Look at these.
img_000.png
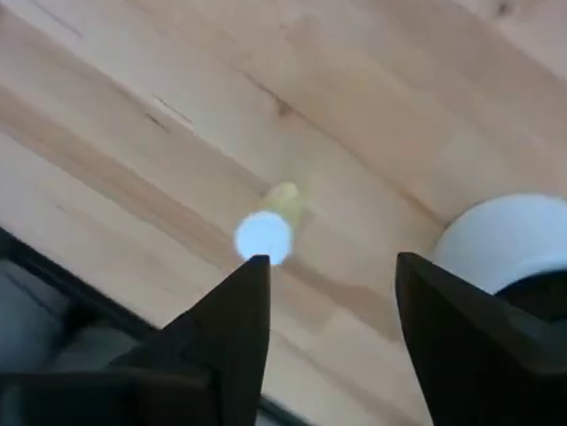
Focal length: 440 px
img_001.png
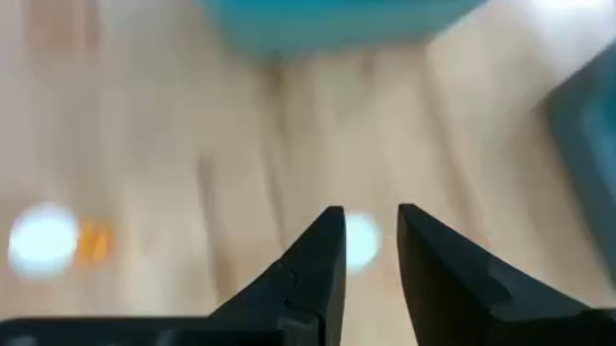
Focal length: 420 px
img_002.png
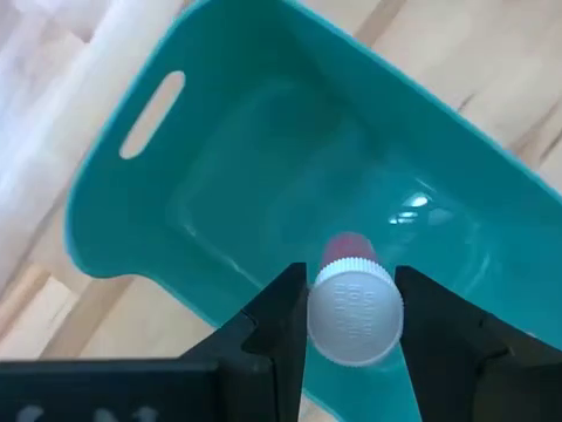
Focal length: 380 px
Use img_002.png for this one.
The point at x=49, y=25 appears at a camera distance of 9.9 inches.
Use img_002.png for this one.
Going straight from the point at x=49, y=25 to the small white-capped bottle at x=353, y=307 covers 10.5 inches.
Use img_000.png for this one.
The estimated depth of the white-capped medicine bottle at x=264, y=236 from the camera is 8.0 inches.
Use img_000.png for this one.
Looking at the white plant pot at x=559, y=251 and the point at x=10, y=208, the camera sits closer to the white plant pot at x=559, y=251.
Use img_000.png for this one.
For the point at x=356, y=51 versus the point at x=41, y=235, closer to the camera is the point at x=356, y=51.
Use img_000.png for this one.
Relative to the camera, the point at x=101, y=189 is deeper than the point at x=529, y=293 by 4.4 inches.
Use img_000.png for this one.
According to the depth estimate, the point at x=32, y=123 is 11.0 inches from the camera.
